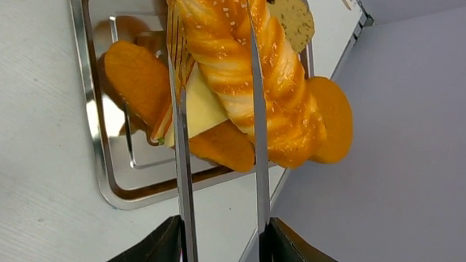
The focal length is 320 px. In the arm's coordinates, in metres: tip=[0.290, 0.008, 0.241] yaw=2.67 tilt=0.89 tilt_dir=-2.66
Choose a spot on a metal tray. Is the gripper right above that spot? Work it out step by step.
Metal tray: at (80, 52)
Going straight down, the gripper lands at: (92, 113)
Gap right in the picture: about -0.006 m
Gap up in the picture: about 0.062 m
Picture right, in the arm's axes = (cos(yaw), sin(yaw)) = (cos(2.67), sin(2.67)) = (-0.891, 0.454)
Picture up, in the arm's axes = (-sin(yaw), cos(yaw)) = (-0.454, -0.891)
Move = gap right * picture right + gap up * picture up = -0.006 * (-0.891, 0.454) + 0.062 * (-0.454, -0.891) = (-0.023, -0.058) m
Goal = tip + move = (0.290, 0.008) + (-0.023, -0.058) = (0.267, -0.050) m
Length of the move = sqrt((-0.023)^2 + (-0.058)^2) = 0.062 m
Lined up (within 0.02 m)? 0.062 >= 0.02, so no
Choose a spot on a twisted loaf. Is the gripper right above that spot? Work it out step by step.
Twisted loaf: at (220, 44)
Going straight down, the gripper lands at: (92, 113)
Gap right in the picture: about 0.073 m
Gap up in the picture: about 0.065 m
Picture right, in the arm's axes = (cos(yaw), sin(yaw)) = (cos(2.67), sin(2.67)) = (-0.891, 0.454)
Picture up, in the arm's axes = (-sin(yaw), cos(yaw)) = (-0.454, -0.891)
Move = gap right * picture right + gap up * picture up = 0.073 * (-0.891, 0.454) + 0.065 * (-0.454, -0.891) = (-0.095, -0.025) m
Goal = tip + move = (0.290, 0.008) + (-0.095, -0.025) = (0.195, -0.017) m
Length of the move = sqrt((-0.095)^2 + (-0.025)^2) = 0.098 m
Lined up (within 0.02 m)? 0.098 >= 0.02, so no
